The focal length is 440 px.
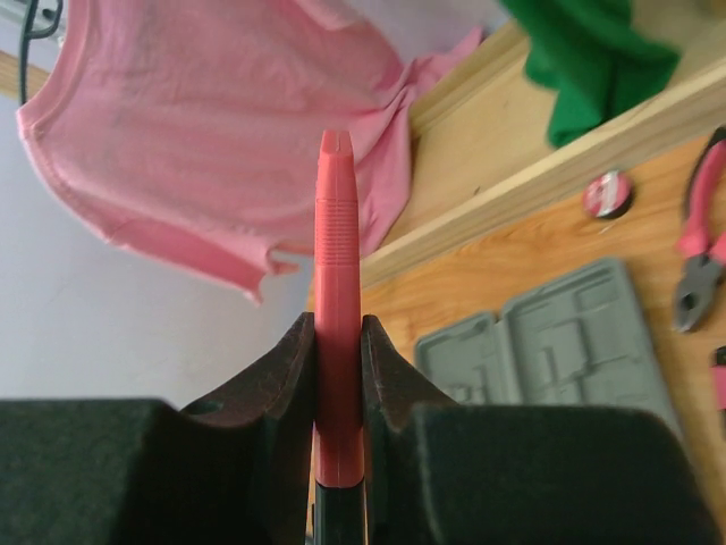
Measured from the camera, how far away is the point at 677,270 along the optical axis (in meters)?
0.337

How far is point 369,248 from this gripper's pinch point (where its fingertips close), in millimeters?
544

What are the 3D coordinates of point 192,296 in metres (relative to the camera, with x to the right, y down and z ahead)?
(-0.302, 0.049, 0.793)

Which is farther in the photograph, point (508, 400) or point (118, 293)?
point (118, 293)

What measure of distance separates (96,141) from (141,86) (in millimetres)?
81

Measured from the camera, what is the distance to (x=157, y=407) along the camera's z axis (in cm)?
3.4

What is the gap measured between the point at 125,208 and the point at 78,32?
0.175 m

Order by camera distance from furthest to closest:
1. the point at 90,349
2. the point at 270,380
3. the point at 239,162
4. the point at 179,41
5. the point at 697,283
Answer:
the point at 90,349 > the point at 239,162 > the point at 179,41 > the point at 697,283 > the point at 270,380

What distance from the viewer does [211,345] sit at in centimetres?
79.6

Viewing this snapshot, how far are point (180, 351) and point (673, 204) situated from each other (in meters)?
0.726

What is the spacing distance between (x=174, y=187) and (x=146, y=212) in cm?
4.4

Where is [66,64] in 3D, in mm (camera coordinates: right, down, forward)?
(-292, -204, 434)

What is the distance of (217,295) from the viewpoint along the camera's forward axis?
82.0 centimetres

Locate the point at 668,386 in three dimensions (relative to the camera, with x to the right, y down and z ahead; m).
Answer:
(0.226, 0.086, 0.319)

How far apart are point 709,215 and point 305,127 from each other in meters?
0.474

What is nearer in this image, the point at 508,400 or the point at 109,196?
the point at 508,400

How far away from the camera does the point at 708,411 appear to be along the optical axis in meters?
0.296

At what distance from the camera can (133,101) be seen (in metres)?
0.490

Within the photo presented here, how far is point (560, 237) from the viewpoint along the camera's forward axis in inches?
17.02

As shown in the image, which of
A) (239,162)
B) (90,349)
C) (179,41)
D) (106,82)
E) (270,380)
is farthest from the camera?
(90,349)

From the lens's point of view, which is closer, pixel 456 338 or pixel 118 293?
pixel 456 338

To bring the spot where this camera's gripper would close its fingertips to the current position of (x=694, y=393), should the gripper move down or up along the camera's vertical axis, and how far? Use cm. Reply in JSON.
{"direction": "down", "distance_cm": 6.7}

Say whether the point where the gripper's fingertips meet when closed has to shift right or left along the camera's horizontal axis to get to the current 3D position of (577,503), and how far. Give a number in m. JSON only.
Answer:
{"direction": "right", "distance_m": 0.021}

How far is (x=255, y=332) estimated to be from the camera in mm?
847

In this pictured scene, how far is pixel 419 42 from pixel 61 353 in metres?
0.727

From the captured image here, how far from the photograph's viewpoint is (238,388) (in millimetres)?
85

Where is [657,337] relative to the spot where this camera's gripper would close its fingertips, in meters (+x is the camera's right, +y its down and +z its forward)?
(0.235, 0.033, 0.186)
